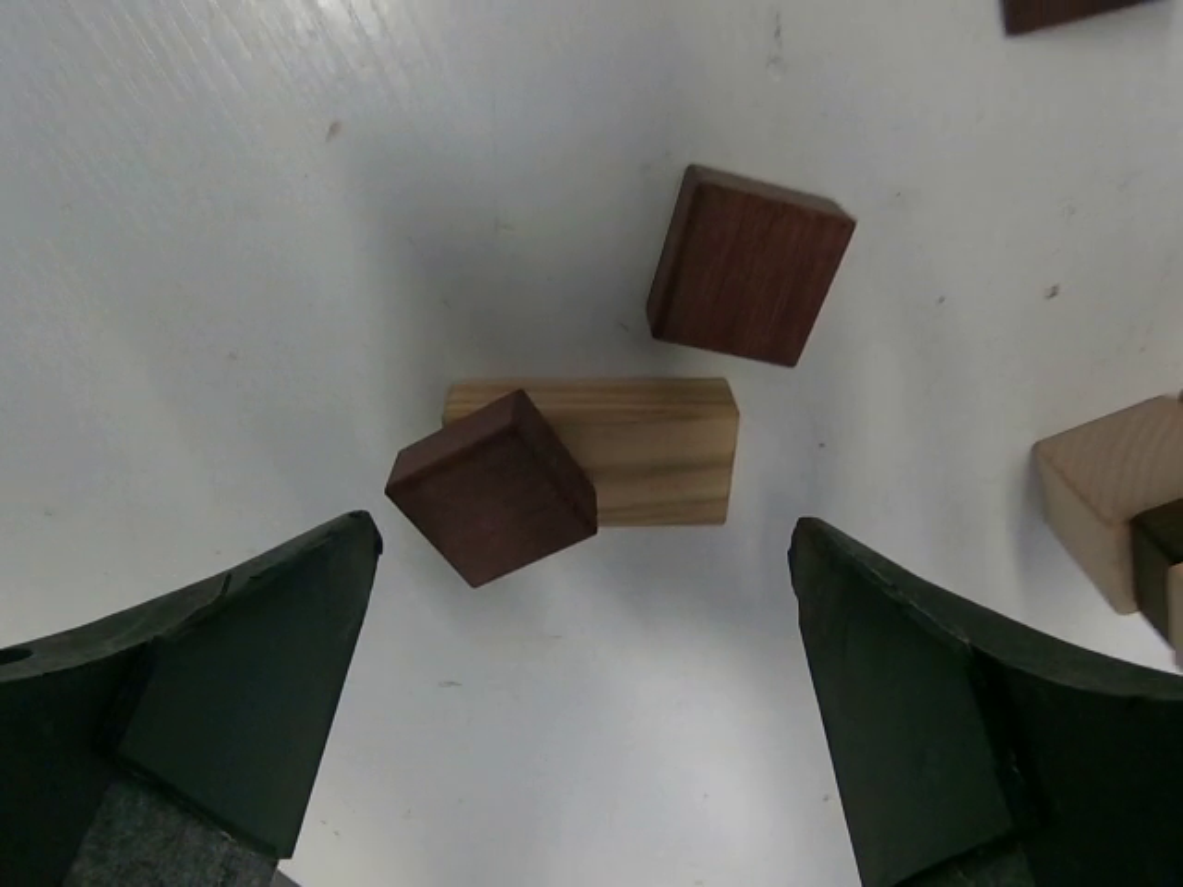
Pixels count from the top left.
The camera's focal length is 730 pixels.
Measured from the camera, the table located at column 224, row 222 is 13.3 cm away.
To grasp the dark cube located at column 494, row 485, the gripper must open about 3.1 cm.
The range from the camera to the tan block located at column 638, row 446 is 14.7 cm.
